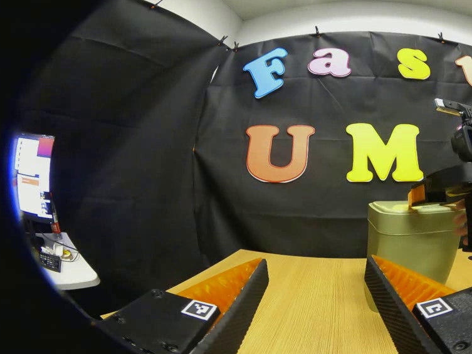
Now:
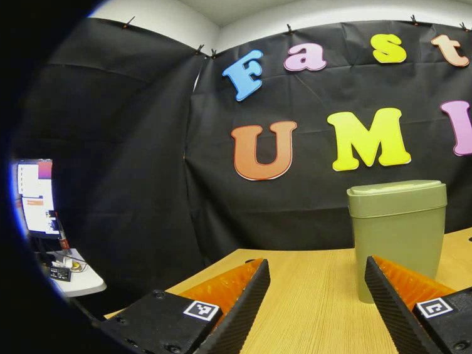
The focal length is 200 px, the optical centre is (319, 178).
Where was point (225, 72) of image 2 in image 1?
[246, 67]
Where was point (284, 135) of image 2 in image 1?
[300, 139]
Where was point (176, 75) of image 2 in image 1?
[195, 64]
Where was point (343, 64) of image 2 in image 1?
[367, 74]
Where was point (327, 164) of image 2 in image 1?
[341, 174]
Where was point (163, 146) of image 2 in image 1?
[174, 136]
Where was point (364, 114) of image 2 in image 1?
[383, 128]
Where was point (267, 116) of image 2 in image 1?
[285, 117]
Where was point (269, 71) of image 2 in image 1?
[291, 71]
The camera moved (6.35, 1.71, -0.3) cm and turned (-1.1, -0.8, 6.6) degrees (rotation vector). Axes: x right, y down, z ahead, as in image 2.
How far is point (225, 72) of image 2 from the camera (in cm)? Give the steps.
Match in image 1: (246, 67)
Lens distortion: too large to triangulate
Depth ≈ 86.5 cm
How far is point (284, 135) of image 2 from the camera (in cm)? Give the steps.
Match in image 1: (300, 139)
Lens distortion: too large to triangulate
Depth ≈ 85.5 cm
